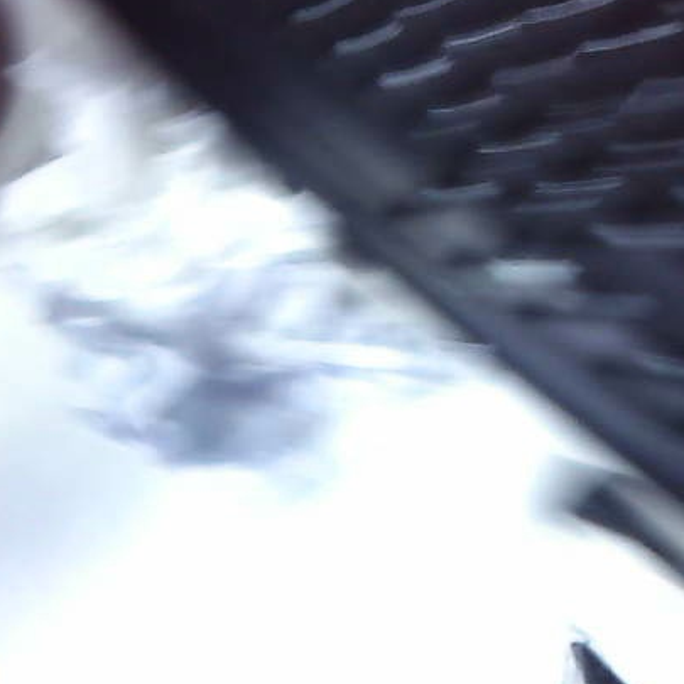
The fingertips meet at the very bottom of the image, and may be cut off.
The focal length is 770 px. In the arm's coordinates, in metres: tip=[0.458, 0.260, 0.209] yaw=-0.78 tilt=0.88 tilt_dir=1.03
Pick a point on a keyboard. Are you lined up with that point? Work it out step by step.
Keyboard: at (586, 173)
Going straight down, the gripper lands at: (430, 624)
Error right in the picture ≈ 0.046 m
Error up in the picture ≈ 0.110 m
Picture right, in the arm's axes = (cos(yaw), sin(yaw)) = (cos(-0.78), sin(-0.78)) = (0.711, -0.703)
Picture up, in the arm's axes = (-sin(yaw), cos(yaw)) = (0.703, 0.711)
Move = error right × picture right + error up × picture up = 0.046 × (0.711, -0.703) + 0.110 × (0.703, 0.711) = (0.110, 0.046) m
New position = tip + move = (0.458, 0.260) + (0.110, 0.046) = (0.568, 0.306) m
Distance to move = √(0.110² + 0.046²) = 0.119 m
Lined up (within 0.02 m)? 0.119 ≥ 0.02, so no
